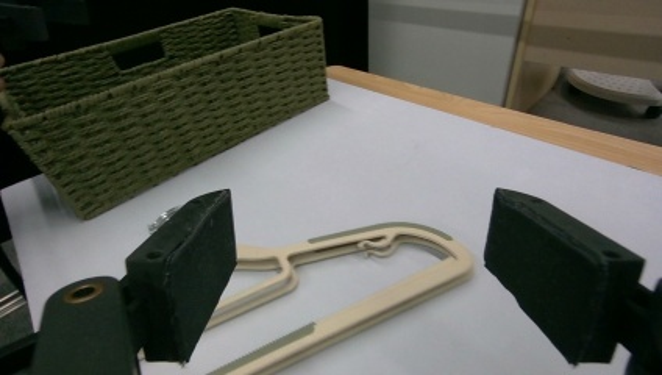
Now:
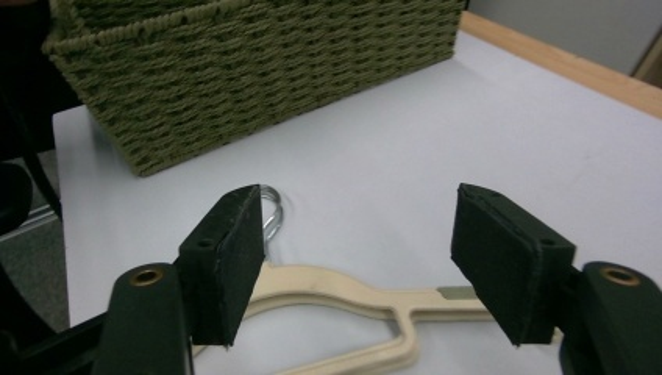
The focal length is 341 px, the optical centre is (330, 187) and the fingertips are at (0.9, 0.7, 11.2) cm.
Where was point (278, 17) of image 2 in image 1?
[182, 86]
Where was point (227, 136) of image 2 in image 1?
[155, 179]
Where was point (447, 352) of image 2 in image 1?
[319, 279]
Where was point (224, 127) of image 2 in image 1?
[151, 171]
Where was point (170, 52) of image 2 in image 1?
[101, 119]
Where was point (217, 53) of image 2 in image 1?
[138, 116]
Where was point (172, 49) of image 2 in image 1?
[102, 116]
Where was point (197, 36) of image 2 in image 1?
[121, 106]
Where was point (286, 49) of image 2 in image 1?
[192, 107]
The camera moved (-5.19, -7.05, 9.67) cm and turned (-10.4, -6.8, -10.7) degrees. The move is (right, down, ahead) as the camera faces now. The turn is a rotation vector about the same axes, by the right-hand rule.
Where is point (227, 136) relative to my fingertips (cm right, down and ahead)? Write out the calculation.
In image 1: (155, 179)
Lens distortion: small
Corrected for the turn = (155, 179) rotated by (10.4, 6.8, 10.7) degrees = (209, 90)
Disparity in y = 90 − 136 = -46 px
Pixels from centre = 90 − 187 = -97 px
Depth = (focal length × move down − pixels from centre × move ahead) ÷ disparity = (341 × (-7.05) − (-97) × 9.67) ÷ (-46) = (-2404.05 − (-937.99)) ÷ (-46) = -1466.06 ÷ (-46) = 31.9 cm
Right of the camera = (x − centre x) × depth ÷ focal length = (227 − 330) × 31.9 ÷ 341 = -9.6 cm
Down from the camera = (y − centre y) × depth ÷ focal length = (136 − 187) × 31.9 ÷ 341 = -4.8 cm
From the fingertips = (right, down, depth) − fingertips = (-9.6, -4.8, 31.9) − (0.9, 0.7, 11.2) = (-10.5, -5.5, 20.7) cm
Would the fingertips close on that exact spot? no
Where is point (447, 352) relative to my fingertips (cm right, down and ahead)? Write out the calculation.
In image 1: (319, 279)
Lens distortion: small
Corrected for the turn = (319, 279) rotated by (10.4, 6.8, 10.7) degrees = (348, 216)
Disparity in y = 216 − 352 = -136 px
Pixels from centre = 216 − 187 = 29 px
Depth = (focal length × move down − pixels from centre × move ahead) ÷ disparity = (341 × (-7.05) − 29 × 9.67) ÷ (-136) = (-2404.05 − 280.43) ÷ (-136) = -2684.48 ÷ (-136) = 19.7 cm
Right of the camera = (x − centre x) × depth ÷ focal length = (447 − 330) × 19.7 ÷ 341 = 6.8 cm
Down from the camera = (y − centre y) × depth ÷ focal length = (352 − 187) × 19.7 ÷ 341 = 9.5 cm
From the fingertips = (right, down, depth) − fingertips = (6.8, 9.5, 19.7) − (0.9, 0.7, 11.2) = (5.9, 8.8, 8.5) cm
Would the fingertips close on that exact spot? no
